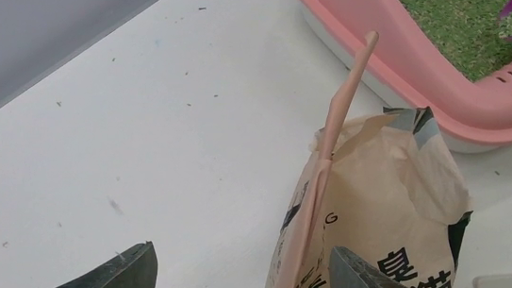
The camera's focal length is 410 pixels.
If this photo were flipped left-to-right, on which side would the litter box at (x=493, y=111) appear, right or left?
Answer: left
Should the camera swing left or right to bring the printed paper bag at (x=379, y=203) toward the centre of the view?
Answer: right
